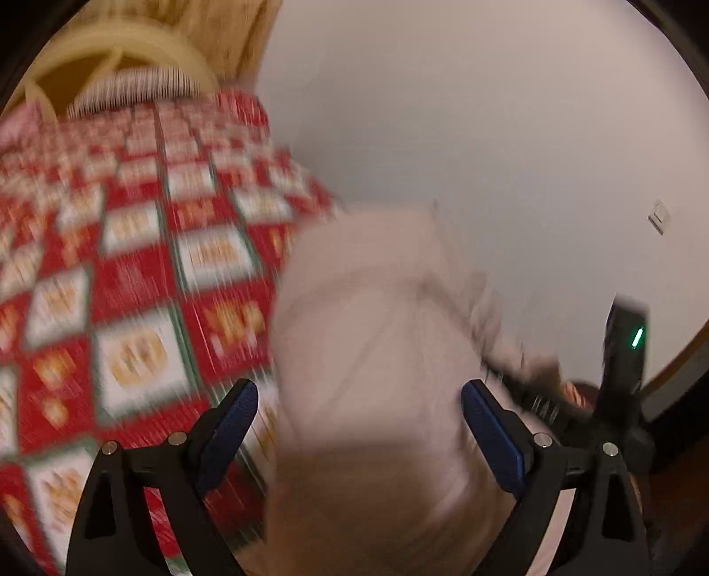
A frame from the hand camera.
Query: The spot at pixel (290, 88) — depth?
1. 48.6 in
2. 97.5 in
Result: 1.
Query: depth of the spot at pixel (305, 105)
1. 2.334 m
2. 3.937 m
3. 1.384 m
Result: 3.
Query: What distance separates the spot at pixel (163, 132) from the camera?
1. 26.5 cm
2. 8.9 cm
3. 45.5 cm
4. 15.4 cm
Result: 3.
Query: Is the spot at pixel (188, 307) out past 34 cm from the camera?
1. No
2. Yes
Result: 1.
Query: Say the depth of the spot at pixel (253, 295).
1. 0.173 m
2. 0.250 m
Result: 2.
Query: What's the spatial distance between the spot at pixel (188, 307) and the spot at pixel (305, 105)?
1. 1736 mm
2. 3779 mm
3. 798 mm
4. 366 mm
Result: 1.
